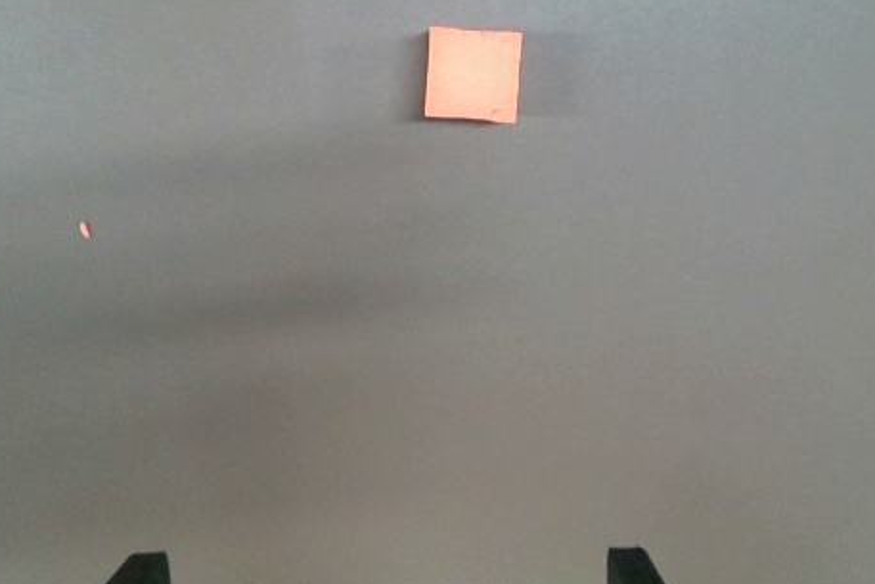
Width of the orange block at (x=475, y=62) please. Report lengths in cm. Roughly is fine.

Approx. 7cm.

what depth is the orange block at (x=475, y=62) at
Report lengths in cm. Roughly is fine.

Approx. 54cm.

